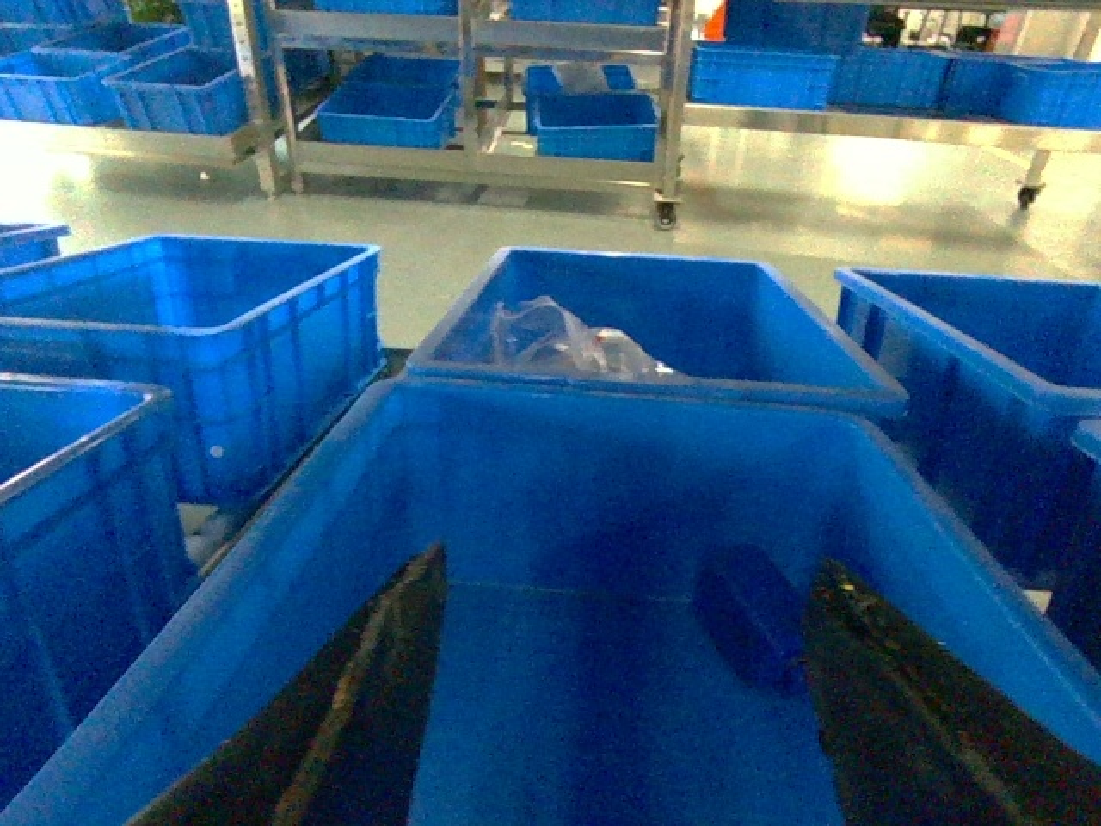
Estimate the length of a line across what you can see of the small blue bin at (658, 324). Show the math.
Physical size ≈ 35.4 cm
Edges: (453, 306), (852, 342)
Apparent size = √((852 − 453)² + (342 − 306)²) = 401 px
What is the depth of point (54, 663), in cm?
35.3
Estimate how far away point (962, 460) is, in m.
0.597
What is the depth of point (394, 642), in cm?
8.3
